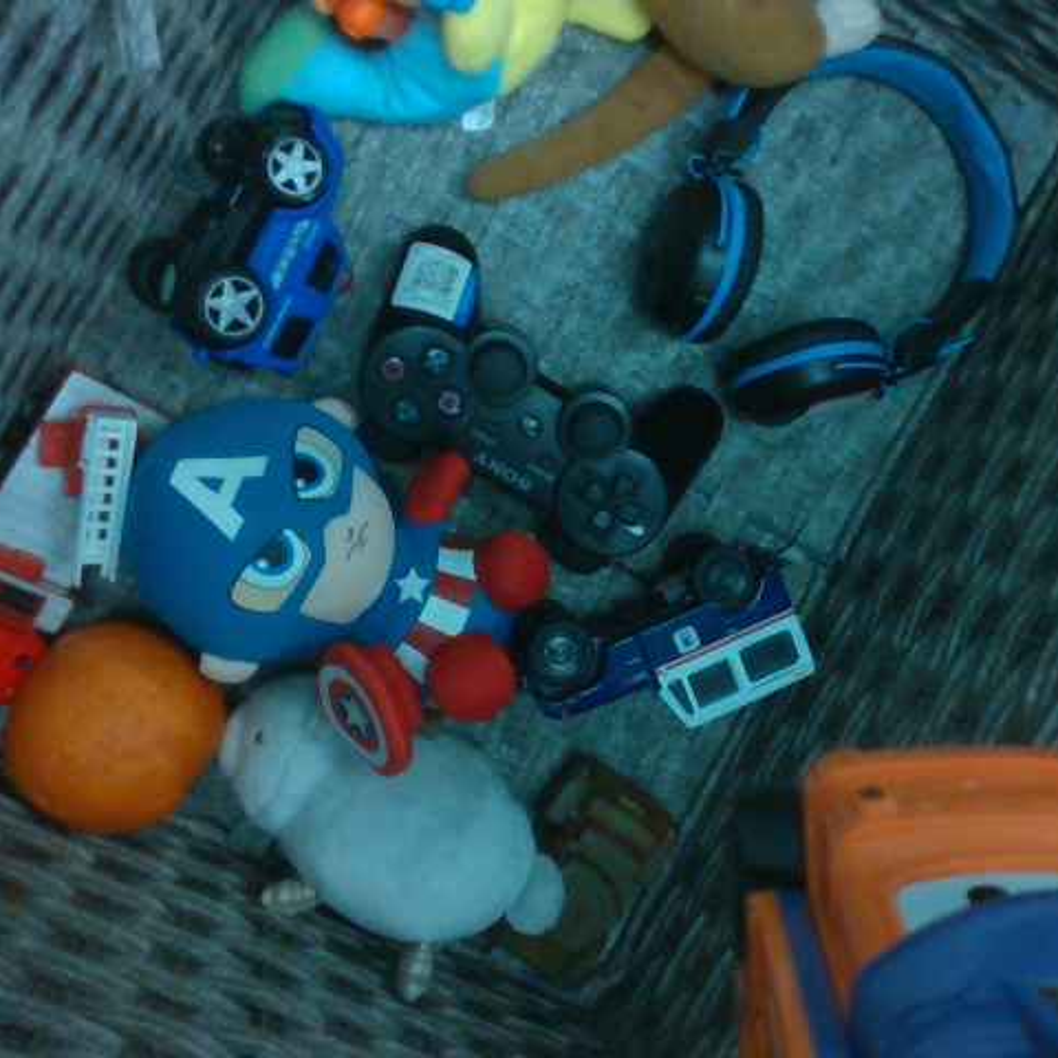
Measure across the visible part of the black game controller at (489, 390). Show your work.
Actual size ≈ 13.3 cm
Edge pixels: (377, 318), (674, 509)
Size in pixels = sqrt((674 - 377)^2 + (509 - 318)^2) = 353 px
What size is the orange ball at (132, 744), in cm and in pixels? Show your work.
Actual size ≈ 6.6 cm
Edge pixels: (31, 672), (190, 786)
Size in pixels = sqrt((190 - 31)^2 + (786 - 672)^2) = 196 px
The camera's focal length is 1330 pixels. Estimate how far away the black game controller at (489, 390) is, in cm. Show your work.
Depth = focal length * actual size / size in pixels = 1330 * 13.3 / 353 = 50.1 cm
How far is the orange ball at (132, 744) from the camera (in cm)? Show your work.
Depth = focal length * actual size / size in pixels = 1330 * 6.6 / 196 = 44.8 cm
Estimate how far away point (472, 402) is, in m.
0.493
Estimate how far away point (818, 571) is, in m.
0.578
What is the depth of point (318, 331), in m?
0.513
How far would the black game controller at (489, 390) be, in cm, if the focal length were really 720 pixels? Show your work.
Depth = focal length * actual size / size in pixels = 720 * 13.3 / 353 = 27.1 cm
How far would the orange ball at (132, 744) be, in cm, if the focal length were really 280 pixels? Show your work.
Depth = focal length * actual size / size in pixels = 280 * 6.6 / 196 = 9.4 cm
